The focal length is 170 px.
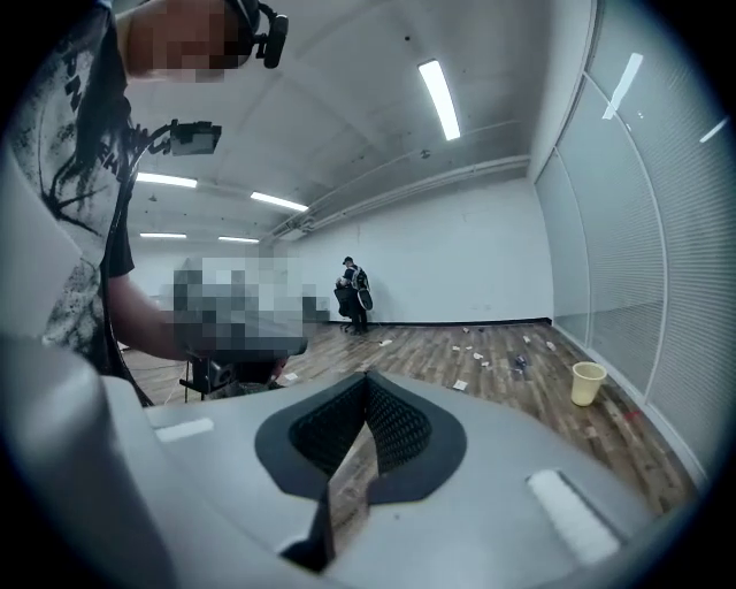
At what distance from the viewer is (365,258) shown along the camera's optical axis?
3.868 m

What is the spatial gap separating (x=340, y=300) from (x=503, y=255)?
325.1 centimetres

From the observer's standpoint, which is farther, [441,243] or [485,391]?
[441,243]

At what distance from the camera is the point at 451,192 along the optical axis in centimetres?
276.5

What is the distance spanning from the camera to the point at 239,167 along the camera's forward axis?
2.408 m

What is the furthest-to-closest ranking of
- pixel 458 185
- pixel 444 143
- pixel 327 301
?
pixel 327 301 > pixel 458 185 > pixel 444 143

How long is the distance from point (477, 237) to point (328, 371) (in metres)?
3.071

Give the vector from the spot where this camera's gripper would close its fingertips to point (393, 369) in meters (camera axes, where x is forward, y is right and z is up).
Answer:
(1.724, 0.294, -0.845)

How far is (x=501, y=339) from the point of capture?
2026mm

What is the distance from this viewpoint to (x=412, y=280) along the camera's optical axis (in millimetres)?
3331

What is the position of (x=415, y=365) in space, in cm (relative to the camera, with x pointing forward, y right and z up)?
(186.3, 54.3, -86.8)

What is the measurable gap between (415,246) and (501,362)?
240.8 cm

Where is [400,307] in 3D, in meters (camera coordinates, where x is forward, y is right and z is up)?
(3.509, 0.666, -0.376)

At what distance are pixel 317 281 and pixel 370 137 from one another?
358.7 centimetres

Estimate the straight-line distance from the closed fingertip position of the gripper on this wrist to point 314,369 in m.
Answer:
2.238

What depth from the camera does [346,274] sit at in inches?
132.64

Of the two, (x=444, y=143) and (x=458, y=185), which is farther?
(x=458, y=185)

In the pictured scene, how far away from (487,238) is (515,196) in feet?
3.000

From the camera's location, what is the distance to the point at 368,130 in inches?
91.97

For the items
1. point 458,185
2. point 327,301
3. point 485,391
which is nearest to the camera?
point 485,391

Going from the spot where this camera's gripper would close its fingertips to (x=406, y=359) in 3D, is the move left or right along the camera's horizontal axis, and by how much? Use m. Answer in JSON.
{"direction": "right", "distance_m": 0.484}

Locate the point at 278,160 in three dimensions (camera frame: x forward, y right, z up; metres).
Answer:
(2.599, -1.657, 2.394)

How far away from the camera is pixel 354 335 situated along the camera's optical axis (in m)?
3.398

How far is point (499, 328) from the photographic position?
2.442 metres

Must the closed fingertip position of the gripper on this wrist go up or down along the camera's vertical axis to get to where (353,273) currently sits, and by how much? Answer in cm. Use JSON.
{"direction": "up", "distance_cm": 35.8}

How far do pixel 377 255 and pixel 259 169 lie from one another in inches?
117.49

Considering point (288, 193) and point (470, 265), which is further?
point (288, 193)
